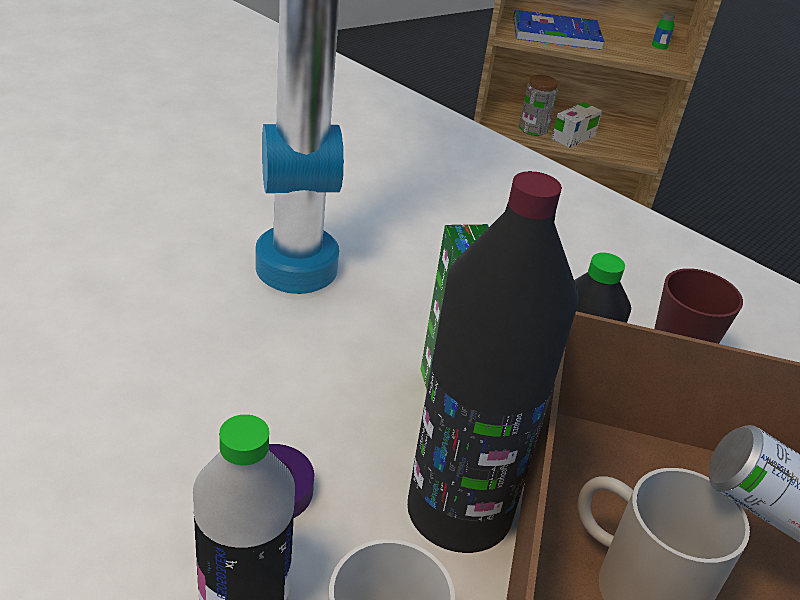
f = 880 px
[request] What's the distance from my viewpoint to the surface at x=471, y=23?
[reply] 3824 millimeters.
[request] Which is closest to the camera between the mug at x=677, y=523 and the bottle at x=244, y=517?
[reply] The bottle.
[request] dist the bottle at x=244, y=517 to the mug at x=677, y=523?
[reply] 344 millimeters.
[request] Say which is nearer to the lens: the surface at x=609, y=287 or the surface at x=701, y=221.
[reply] The surface at x=609, y=287.
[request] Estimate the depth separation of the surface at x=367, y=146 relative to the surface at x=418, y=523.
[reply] 491 millimeters.
